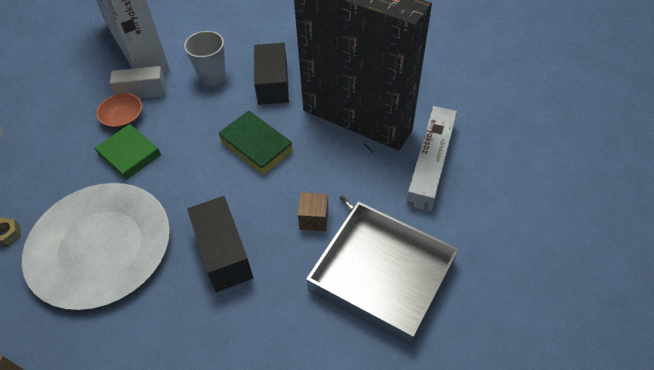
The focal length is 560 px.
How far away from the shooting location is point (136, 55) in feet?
3.347

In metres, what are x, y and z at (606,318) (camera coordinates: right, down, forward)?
(0.388, 0.186, 0.774)

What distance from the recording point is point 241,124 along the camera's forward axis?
965mm

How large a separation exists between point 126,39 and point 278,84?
281mm

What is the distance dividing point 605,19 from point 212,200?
88.4 cm

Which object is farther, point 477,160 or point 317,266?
point 477,160

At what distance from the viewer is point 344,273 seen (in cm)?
82.1

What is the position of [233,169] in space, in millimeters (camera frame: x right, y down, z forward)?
(-158, -25, 941)

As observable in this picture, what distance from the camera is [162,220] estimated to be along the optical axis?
0.867m

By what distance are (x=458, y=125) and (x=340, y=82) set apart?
234mm

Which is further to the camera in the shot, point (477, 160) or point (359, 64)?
point (477, 160)

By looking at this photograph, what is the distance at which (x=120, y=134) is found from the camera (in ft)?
3.169

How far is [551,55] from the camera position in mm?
1085

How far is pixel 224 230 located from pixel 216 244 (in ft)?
0.084

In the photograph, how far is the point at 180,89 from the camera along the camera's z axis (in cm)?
105.4

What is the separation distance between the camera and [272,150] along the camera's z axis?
3.049ft

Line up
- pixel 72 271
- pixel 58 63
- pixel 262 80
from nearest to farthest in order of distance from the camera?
pixel 72 271, pixel 262 80, pixel 58 63

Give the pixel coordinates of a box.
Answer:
(271,73)

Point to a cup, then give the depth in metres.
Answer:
[209, 64], 1.005 metres

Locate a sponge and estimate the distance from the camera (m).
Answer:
[256, 142], 0.941 m

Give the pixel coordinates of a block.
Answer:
(220, 243)
